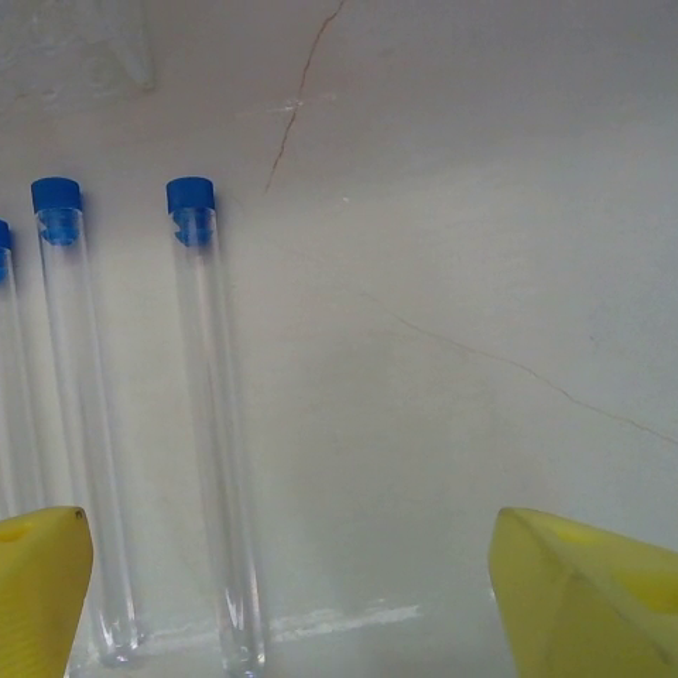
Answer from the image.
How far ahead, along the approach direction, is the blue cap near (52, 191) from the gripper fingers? Around 11.6 centimeters to go.
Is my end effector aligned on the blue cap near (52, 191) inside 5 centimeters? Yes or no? No.
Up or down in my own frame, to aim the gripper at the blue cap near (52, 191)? It's up.
